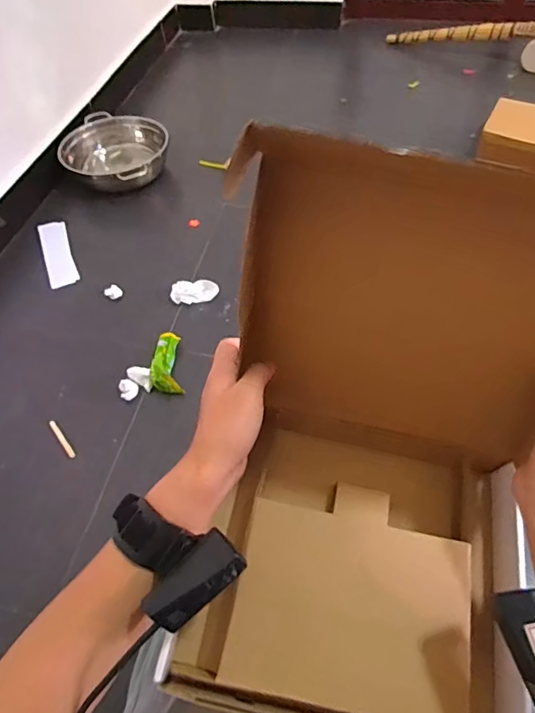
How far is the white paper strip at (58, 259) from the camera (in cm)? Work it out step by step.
Opposite edges: (48, 222), (66, 286)
Physical size: about 19.4 cm
Apparent size = sqrt((66 - 48)^2 + (286 - 222)^2) = 66 px
Focal length: about 490 px
Depth = focal length * physical size / apparent size = 490 * 19.4 / 66 = 144.0 cm
